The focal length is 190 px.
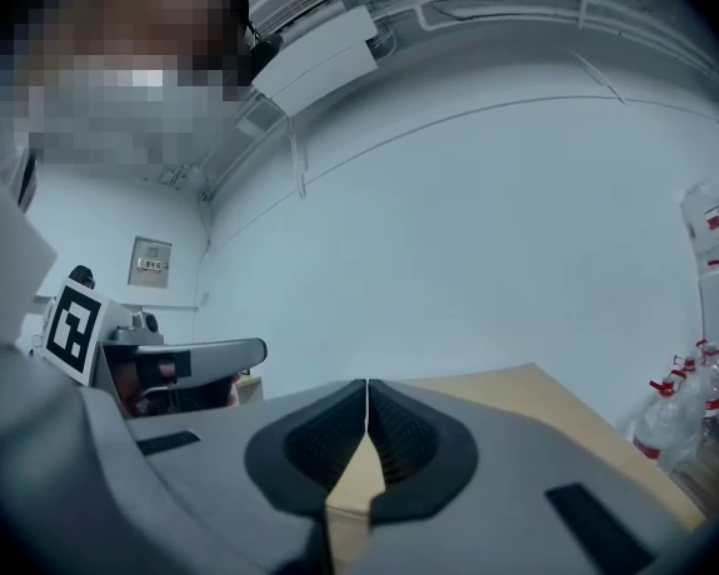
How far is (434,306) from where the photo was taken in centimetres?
84.0

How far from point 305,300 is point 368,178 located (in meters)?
0.891

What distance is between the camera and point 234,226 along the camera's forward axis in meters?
1.841

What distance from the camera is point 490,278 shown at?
73.6 cm

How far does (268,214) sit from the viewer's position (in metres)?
1.557

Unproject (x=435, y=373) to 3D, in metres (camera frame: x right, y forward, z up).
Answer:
(0.352, 0.793, -0.399)

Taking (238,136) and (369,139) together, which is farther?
(238,136)

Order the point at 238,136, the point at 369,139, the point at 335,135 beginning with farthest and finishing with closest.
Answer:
1. the point at 238,136
2. the point at 335,135
3. the point at 369,139

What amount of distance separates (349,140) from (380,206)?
28.38 inches

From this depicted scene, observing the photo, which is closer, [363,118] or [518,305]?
[518,305]

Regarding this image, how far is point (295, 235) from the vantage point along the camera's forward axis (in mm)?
1338

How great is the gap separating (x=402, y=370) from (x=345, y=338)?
357 mm

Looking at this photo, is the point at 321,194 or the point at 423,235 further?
the point at 321,194

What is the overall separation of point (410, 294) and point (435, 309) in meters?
0.141

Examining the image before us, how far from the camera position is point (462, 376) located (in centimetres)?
71.7

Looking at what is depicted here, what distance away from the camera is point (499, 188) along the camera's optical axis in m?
0.739

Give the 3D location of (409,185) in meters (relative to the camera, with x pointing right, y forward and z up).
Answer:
(0.280, 0.966, 0.577)

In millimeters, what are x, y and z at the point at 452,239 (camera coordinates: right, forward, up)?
(445, 835, 233)

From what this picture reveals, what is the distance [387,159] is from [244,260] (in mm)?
1508

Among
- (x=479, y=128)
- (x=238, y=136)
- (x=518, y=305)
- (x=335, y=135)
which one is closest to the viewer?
(x=518, y=305)

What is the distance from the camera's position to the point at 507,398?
0.433 metres

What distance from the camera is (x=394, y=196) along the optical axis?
100.2 centimetres

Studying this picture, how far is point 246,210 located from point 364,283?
1623 mm
